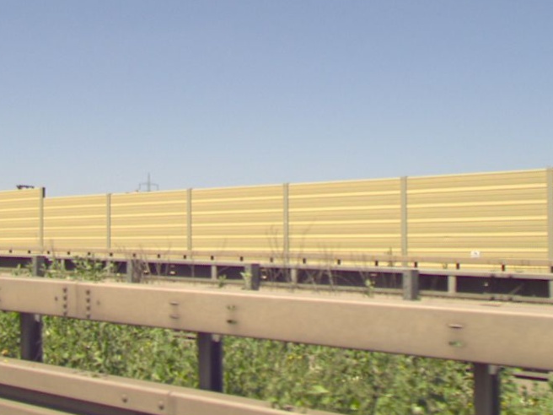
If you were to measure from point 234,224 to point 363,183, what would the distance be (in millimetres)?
6103

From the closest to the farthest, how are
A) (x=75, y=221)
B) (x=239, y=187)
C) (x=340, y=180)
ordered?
1. (x=340, y=180)
2. (x=239, y=187)
3. (x=75, y=221)

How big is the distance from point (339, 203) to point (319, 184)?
1.14 m

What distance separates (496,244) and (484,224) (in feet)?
2.42

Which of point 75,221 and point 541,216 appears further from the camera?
point 75,221

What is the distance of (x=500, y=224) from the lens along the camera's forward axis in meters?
28.3

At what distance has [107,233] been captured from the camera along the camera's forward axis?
38.7 meters

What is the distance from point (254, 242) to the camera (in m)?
33.9

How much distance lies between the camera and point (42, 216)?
136 ft

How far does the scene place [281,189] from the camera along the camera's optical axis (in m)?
33.1

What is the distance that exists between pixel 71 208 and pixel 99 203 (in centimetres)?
207

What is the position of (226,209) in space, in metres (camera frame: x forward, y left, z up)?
(34.74, 2.13, -0.10)

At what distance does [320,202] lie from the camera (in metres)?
32.2

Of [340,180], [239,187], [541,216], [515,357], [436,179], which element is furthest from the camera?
[239,187]

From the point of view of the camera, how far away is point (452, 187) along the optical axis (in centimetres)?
2928

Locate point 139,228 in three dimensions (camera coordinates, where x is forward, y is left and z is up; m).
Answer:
(37.58, 6.24, -0.90)

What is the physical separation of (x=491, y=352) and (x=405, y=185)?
90.6ft

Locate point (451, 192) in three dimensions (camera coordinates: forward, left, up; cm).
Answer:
(2930, -582, 49)

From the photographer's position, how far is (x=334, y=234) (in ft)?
104

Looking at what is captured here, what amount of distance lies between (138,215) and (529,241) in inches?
683

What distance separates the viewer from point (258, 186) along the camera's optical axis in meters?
33.8

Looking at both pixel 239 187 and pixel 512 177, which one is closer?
pixel 512 177
